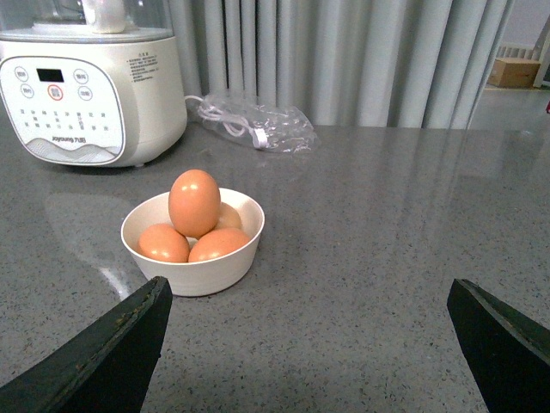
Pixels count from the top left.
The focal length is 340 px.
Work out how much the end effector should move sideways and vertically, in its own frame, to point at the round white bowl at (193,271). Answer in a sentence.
You'd move 0.07 metres to the left and 0.09 metres down.

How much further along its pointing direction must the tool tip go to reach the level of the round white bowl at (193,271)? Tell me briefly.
About 0.12 metres along the axis.

